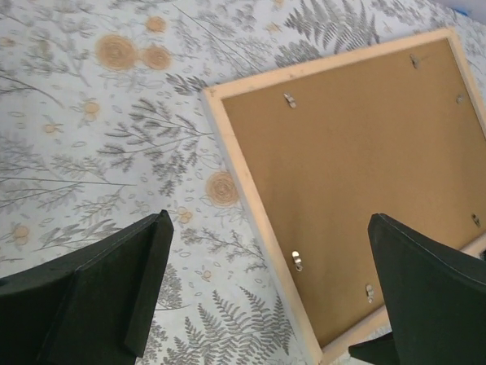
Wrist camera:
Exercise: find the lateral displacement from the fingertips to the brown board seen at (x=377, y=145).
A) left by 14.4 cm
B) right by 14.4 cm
B)
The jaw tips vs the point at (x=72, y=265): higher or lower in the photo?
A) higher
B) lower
A)
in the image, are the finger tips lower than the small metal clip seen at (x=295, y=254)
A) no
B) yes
A)
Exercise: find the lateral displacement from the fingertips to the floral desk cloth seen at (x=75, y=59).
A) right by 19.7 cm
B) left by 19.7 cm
B)
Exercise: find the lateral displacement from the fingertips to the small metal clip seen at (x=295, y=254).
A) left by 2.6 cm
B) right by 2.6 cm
B)
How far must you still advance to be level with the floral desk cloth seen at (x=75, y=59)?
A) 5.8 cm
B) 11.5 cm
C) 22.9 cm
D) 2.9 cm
C)
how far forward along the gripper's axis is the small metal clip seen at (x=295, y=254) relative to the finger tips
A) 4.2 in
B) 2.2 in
A)
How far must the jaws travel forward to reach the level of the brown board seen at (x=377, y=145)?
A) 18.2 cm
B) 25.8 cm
B)
